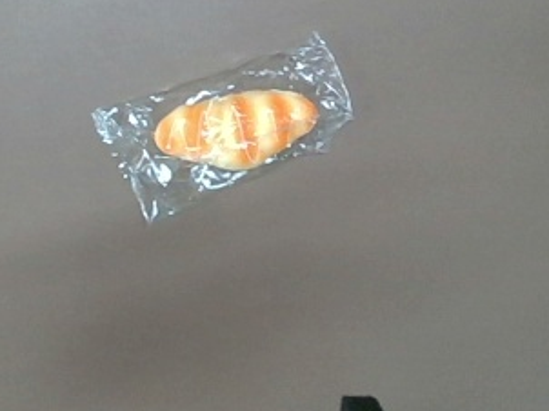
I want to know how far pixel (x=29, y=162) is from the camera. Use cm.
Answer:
Approximately 57.5cm.
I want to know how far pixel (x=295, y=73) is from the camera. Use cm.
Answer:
Approximately 59.3cm.
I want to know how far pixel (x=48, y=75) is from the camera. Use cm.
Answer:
Approximately 56.2cm.
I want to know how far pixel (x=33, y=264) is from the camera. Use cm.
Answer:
Approximately 59.4cm.
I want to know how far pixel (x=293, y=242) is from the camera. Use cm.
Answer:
Approximately 62.6cm.
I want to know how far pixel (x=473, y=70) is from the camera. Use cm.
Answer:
Approximately 62.2cm.
